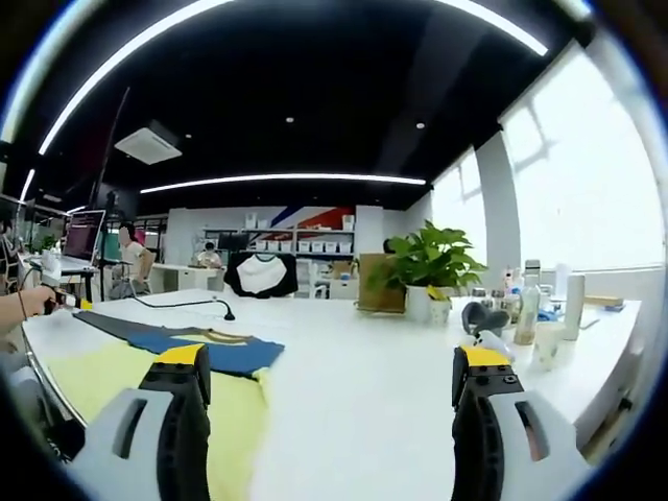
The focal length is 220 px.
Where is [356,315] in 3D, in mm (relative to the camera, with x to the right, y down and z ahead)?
(96, 255, 821)

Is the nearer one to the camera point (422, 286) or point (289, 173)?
point (422, 286)

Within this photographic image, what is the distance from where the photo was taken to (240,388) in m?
0.26

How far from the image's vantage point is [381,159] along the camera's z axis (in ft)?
10.82

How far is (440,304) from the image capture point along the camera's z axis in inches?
24.94

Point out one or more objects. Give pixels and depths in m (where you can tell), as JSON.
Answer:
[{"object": "garment", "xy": [123, 374]}, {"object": "pot", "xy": [422, 303], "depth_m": 0.696}]

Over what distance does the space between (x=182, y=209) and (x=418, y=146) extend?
6.36m

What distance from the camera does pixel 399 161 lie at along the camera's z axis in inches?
130.51

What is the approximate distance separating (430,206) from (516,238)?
8.396ft

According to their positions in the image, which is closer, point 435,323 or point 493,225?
point 435,323

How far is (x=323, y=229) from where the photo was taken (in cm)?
534.7

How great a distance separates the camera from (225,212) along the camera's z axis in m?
5.53

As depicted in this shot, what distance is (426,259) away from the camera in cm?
69.0

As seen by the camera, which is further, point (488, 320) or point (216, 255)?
point (216, 255)

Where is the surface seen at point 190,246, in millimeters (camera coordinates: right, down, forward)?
(-3978, -79, 5307)

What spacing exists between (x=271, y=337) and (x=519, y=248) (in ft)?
7.91

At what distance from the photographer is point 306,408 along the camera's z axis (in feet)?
0.77

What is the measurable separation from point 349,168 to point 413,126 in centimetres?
155.8
